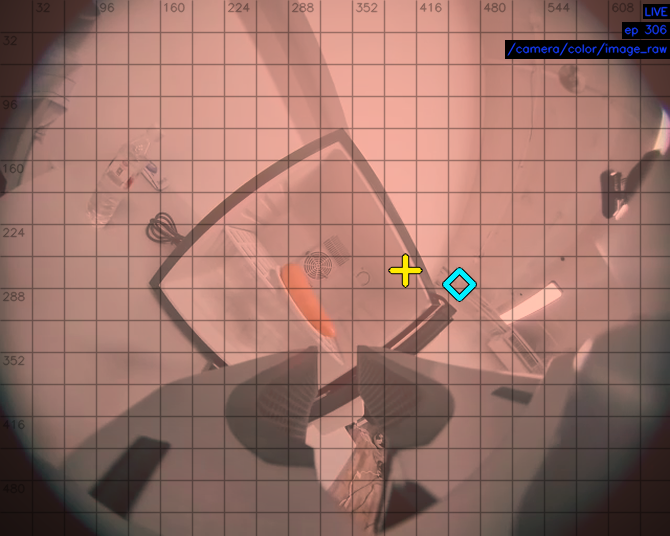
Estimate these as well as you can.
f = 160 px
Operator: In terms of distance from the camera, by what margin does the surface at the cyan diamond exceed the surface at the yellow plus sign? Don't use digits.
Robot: Two hundred thirty-three centimetres.
